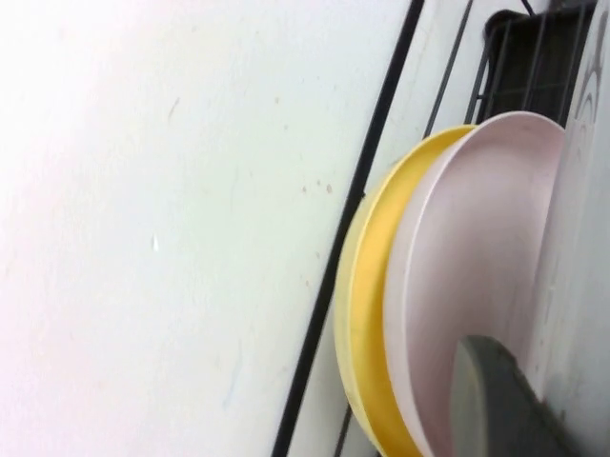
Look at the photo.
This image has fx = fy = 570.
* **sensor-to-spot at pixel [500, 420] distance:** 0.080 meters
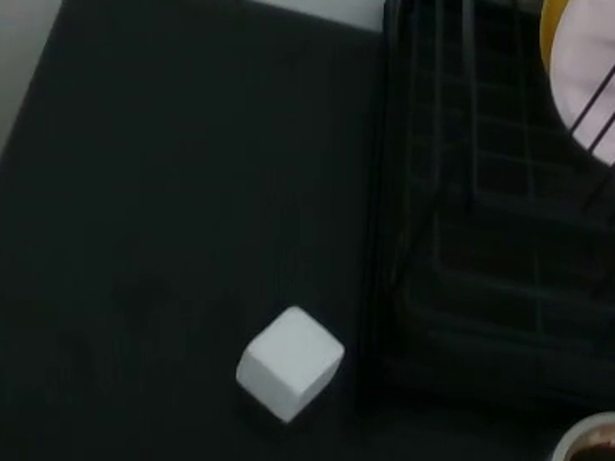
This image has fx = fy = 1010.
* **sensor-to-spot at pixel [178, 19] distance:** 0.669 meters
